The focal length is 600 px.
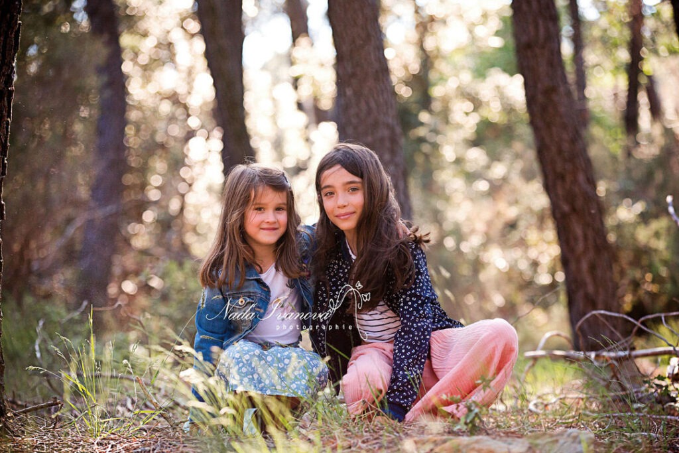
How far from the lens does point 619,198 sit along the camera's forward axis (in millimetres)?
8664

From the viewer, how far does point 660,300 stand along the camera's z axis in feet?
24.7

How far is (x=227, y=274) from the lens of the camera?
3029mm

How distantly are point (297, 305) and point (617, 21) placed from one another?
10146 mm

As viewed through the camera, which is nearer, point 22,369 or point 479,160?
point 22,369

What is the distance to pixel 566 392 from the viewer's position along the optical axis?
138 inches

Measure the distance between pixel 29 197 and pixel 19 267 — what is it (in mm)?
749

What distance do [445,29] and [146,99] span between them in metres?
6.50

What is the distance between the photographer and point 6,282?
5.74 metres

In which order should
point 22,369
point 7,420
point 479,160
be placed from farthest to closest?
1. point 479,160
2. point 22,369
3. point 7,420

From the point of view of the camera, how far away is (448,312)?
459 centimetres

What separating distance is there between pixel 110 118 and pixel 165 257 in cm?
229

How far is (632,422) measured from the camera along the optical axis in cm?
277

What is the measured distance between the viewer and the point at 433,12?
1256cm

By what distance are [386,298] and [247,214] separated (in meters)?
0.83

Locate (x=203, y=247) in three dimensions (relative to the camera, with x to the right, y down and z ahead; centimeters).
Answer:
(-255, 40, 1130)

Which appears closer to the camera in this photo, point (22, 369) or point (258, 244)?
point (258, 244)

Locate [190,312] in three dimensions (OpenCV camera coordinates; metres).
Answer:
(-1.48, 0.85, 5.97)

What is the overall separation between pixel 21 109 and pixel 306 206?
4.30 metres

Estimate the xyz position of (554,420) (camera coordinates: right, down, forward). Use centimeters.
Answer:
(106, 96, 296)

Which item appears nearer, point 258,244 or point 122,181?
point 258,244

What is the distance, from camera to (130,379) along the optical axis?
3.60 m

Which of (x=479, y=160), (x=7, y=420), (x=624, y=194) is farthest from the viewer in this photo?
(x=479, y=160)
